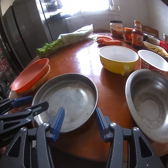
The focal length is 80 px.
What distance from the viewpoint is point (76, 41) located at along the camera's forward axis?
46.3 cm

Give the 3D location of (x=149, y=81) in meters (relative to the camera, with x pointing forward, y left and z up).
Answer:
(0.131, -0.142, 0.007)

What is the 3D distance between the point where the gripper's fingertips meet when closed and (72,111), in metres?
0.025

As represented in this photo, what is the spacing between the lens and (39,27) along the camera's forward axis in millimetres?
661

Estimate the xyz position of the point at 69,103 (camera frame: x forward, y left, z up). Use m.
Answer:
(0.157, 0.030, -0.039)

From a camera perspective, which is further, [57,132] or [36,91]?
[36,91]

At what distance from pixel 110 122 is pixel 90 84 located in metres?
0.098

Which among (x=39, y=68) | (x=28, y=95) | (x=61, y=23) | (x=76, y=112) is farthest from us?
(x=61, y=23)

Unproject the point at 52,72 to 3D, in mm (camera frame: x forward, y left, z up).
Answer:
(258, 106, 42)

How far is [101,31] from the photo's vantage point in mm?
1118

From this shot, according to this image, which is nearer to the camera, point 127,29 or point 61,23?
point 127,29

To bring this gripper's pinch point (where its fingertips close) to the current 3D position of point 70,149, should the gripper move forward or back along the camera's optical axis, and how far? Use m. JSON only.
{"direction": "back", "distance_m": 0.033}

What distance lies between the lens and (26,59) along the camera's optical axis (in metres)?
1.108

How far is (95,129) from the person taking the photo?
0.114m

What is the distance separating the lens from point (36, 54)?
980 mm

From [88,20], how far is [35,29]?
34.21 inches

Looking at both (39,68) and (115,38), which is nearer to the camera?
(39,68)

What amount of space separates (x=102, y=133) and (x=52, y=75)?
8.81 inches

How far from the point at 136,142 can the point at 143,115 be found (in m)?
0.092

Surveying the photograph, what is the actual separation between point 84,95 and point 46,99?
0.292 ft

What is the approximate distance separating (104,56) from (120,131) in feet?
0.683

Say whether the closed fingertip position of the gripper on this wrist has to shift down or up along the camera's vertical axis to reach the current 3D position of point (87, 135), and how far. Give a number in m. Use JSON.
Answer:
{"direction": "down", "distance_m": 0.038}

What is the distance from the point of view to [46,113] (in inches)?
5.66

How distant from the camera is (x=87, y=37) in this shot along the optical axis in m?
0.507

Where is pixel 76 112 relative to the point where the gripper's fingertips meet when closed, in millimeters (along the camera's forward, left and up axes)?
(14, 9, -9)

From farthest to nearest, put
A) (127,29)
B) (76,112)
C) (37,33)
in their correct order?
(37,33) → (127,29) → (76,112)

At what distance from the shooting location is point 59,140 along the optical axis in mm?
106
